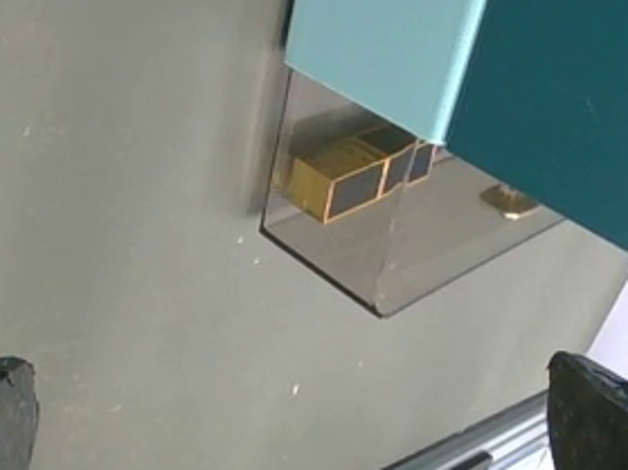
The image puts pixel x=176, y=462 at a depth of forty-five centimetres.
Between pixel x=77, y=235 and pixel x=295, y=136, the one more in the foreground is pixel x=77, y=235.
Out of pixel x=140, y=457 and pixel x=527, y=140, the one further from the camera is pixel x=140, y=457.
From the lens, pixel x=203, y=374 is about forty-three centimetres away.
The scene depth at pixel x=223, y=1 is thirty-two centimetres.
